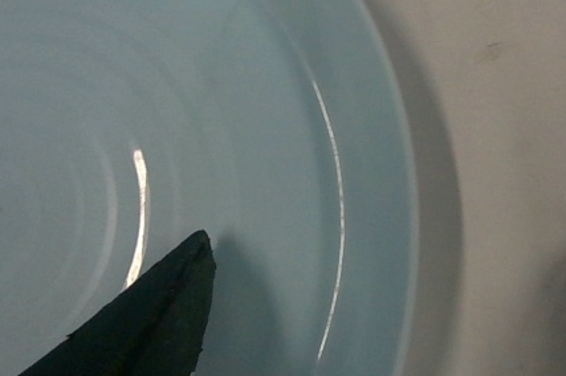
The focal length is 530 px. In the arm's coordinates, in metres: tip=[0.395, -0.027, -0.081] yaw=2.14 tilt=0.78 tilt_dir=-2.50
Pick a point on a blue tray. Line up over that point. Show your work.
Blue tray: pixel (94, 107)
Where the gripper would land: (400, 251)
Gap right in the picture ≈ -0.066 m
Gap up in the picture ≈ 0.030 m
Picture right, in the arm's axes = (cos(yaw), sin(yaw)) = (cos(2.14), sin(2.14)) = (-0.539, 0.842)
Picture up, in the arm's axes = (-sin(yaw), cos(yaw)) = (-0.842, -0.539)
Move = gap right × picture right + gap up × picture up = -0.066 × (-0.539, 0.842) + 0.030 × (-0.842, -0.539) = (0.010, -0.072) m
Target = tip + move = (0.395, -0.027) + (0.010, -0.072) = (0.405, -0.099) m
Length of the move = √(0.010² + (-0.072)²) = 0.073 m
Already lined up (within 0.02 m)? 0.073 ≥ 0.02, so no
